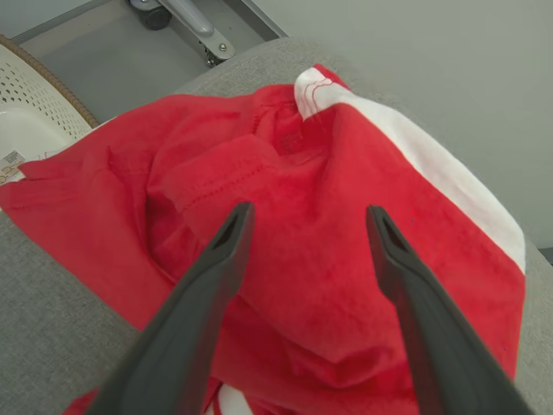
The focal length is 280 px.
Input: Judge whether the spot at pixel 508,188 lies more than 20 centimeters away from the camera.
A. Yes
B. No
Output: A
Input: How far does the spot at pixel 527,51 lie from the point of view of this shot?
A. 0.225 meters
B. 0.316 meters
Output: B
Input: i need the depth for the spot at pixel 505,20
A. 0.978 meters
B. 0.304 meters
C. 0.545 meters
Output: B
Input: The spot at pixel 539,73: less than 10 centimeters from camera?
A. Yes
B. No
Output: B
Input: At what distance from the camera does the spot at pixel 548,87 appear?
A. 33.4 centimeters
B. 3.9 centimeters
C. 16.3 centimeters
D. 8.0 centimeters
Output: A
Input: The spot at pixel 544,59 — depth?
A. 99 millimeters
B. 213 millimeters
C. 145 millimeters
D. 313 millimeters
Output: D
